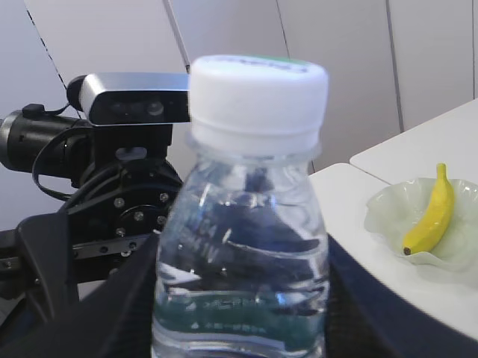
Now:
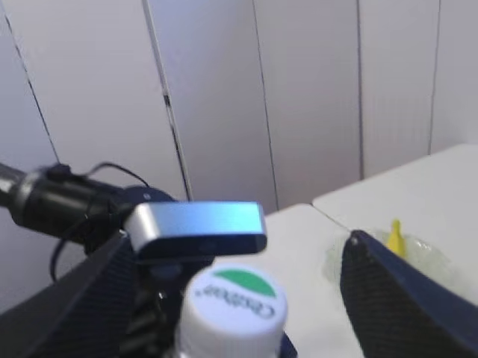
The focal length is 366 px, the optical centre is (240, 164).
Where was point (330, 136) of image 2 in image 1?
[365, 94]
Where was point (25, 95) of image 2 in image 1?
[56, 81]
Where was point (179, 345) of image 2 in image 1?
moved
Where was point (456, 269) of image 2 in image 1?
out of view
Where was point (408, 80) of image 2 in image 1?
[447, 22]
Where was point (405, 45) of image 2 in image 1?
out of view
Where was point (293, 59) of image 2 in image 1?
[319, 15]
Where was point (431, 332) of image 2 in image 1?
on the gripper
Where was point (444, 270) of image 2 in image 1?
out of view
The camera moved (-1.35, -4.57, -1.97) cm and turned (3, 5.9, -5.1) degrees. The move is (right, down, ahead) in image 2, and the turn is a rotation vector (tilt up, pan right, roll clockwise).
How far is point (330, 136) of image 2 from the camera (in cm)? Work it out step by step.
Match in image 1: (365, 94)
Lens distortion: small
Without the rotation = (365, 94) rotated by (-3, -5.9, 5.1) degrees = (328, 125)
Parallax in y = 125 - 136 = -11 px
Pixels from centre = 125 - 164 = -39 px
Depth = (focal length × move down - pixels from centre × move ahead) / parallax = (366 × (-4.57) - (-39) × (-1.97)) / (-11) = (-1672.62 - 76.83) / (-11) = -1749.45 / (-11) = 159.0 cm
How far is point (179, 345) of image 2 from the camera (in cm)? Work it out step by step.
Match in image 1: it moved, so can't triangulate
Estimated depth ≈ 11.4 cm
